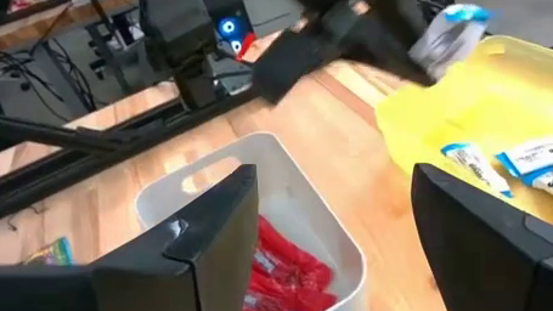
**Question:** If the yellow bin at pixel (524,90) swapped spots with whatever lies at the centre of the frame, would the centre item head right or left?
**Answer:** right

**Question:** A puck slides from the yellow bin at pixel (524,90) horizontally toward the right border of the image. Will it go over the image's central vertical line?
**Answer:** no

